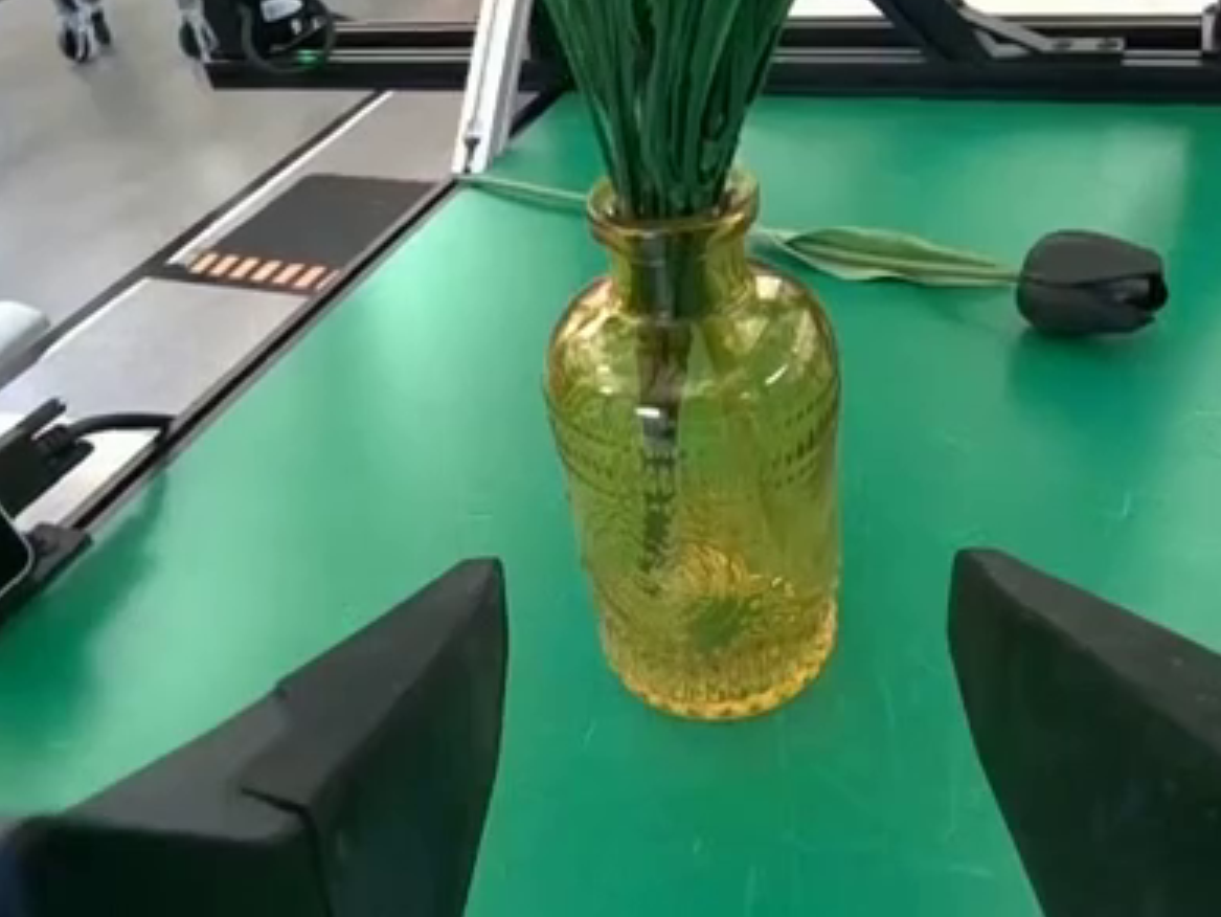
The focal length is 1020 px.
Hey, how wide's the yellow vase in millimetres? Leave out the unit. 58
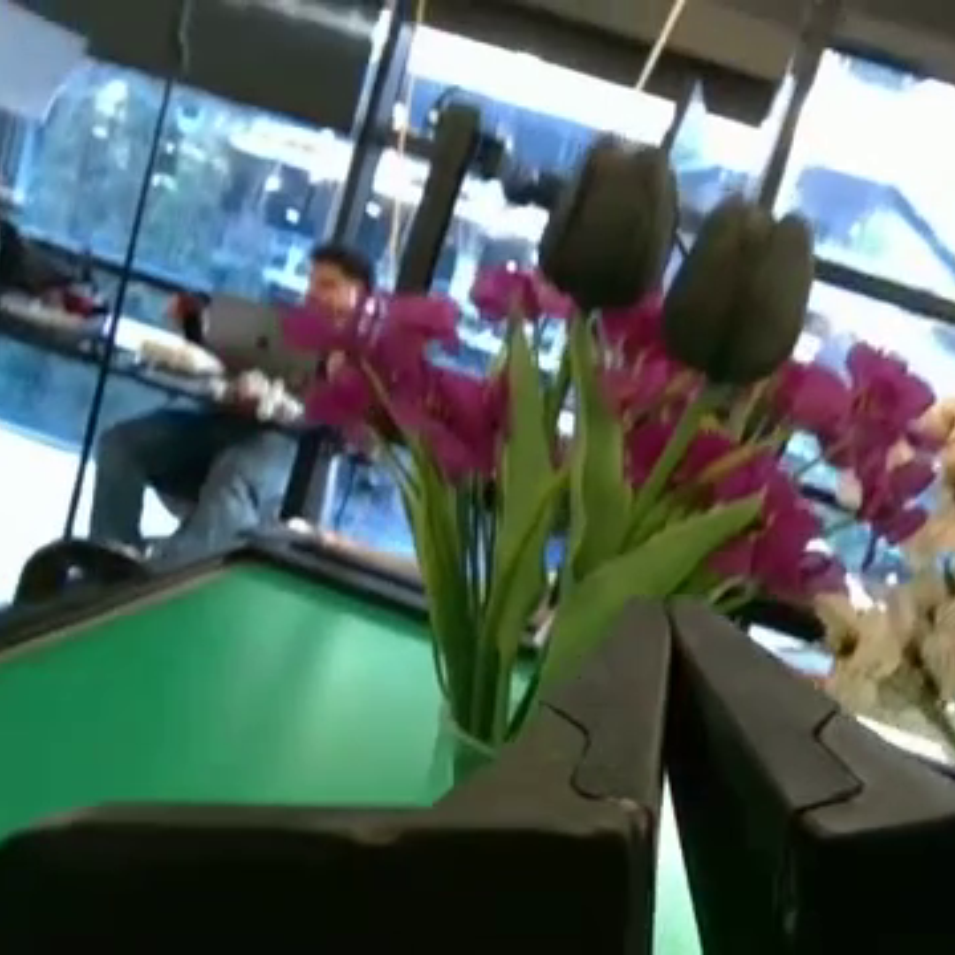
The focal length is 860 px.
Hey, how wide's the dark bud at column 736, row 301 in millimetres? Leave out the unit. 35
